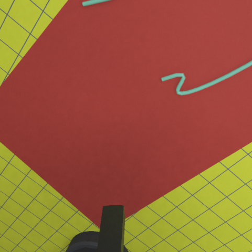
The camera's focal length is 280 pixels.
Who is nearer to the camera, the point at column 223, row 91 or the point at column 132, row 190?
point at column 223, row 91
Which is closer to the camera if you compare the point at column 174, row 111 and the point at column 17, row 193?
point at column 174, row 111
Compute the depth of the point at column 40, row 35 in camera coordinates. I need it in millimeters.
274
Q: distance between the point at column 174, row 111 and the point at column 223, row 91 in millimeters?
50
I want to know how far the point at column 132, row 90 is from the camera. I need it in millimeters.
277
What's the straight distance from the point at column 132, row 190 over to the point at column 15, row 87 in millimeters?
174
